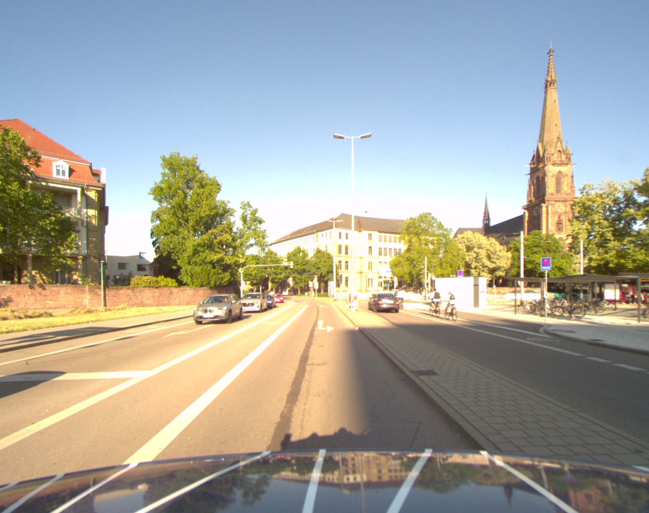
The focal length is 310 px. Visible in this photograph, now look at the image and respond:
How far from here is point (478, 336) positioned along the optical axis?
36.5 ft

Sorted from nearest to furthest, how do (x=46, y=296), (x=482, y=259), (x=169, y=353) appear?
(x=169, y=353) → (x=46, y=296) → (x=482, y=259)

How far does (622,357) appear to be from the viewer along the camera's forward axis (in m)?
7.66

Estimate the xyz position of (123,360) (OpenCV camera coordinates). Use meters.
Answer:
(-5.43, 2.81, 8.14)

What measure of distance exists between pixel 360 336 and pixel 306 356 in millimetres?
3516

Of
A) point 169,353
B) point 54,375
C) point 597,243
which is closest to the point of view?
point 54,375

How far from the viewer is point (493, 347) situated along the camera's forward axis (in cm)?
867

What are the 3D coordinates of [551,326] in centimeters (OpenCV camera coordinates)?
(1010, 316, 1376)

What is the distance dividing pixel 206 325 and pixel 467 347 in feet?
43.2

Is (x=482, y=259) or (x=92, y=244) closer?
(x=92, y=244)

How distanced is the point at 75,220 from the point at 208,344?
126 ft

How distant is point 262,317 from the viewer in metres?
20.9

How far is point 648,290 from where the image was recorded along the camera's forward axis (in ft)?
106

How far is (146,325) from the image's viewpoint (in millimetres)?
16629

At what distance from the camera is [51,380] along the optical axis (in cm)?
628

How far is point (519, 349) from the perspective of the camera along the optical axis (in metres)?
8.56

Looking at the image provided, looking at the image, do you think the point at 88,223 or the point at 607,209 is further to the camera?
the point at 607,209

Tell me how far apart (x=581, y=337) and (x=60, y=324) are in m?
22.4

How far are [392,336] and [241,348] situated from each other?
15.7 ft

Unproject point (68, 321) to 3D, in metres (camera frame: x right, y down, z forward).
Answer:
(-14.19, 3.62, 16.95)

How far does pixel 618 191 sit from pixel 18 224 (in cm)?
7806

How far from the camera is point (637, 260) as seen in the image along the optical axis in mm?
50473

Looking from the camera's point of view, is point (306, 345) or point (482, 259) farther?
point (482, 259)
